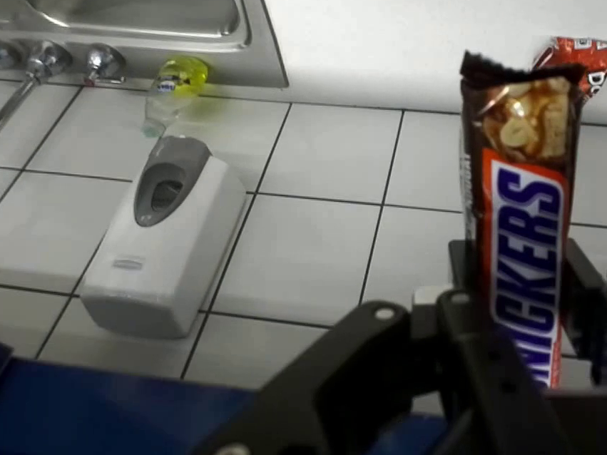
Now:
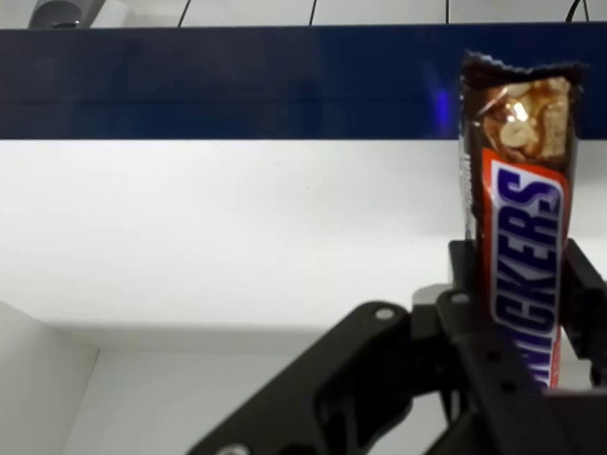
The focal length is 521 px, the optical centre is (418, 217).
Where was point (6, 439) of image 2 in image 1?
out of view
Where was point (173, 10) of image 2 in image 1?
[260, 150]
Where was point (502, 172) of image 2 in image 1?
moved
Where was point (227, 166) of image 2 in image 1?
out of view
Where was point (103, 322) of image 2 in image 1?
out of view
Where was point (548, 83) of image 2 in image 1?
moved
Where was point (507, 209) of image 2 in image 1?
moved
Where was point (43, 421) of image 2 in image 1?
out of view
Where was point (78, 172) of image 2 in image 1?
out of view
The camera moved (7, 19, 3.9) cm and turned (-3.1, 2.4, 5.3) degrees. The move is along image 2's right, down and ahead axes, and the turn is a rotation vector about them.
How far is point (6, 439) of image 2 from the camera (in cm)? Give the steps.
In image 1: out of view, so can't triangulate
Estimated depth ≈ 40.5 cm
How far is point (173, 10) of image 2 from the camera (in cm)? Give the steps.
In image 1: (260, 150)
Lens distortion: small
Corrected for the turn = (260, 150) rotated by (3.1, -2.4, -5.3) degrees = (228, 136)
Disparity in y = 136 − 10 = 126 px
Pixels from centre = 136 − 217 = -81 px
Depth = (focal length × move down − pixels from centre × move ahead) / disparity = (521 × 19 − (-81) × 3.9) / 126 = (9899 − (-315.9)) / 126 = 10214.9 / 126 = 81.1 cm
